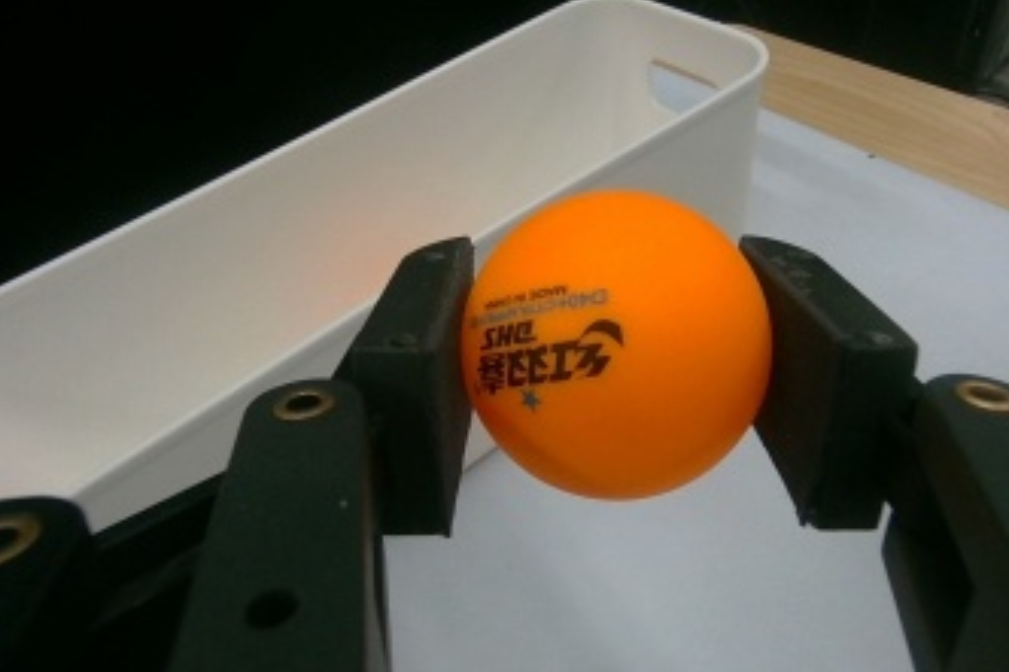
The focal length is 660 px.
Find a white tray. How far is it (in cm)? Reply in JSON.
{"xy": [92, 375], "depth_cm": 22.4}
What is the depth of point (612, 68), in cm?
28.5
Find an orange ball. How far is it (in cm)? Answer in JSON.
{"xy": [618, 339], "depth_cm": 7.7}
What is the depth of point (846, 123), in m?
0.377
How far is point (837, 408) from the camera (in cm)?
7.5
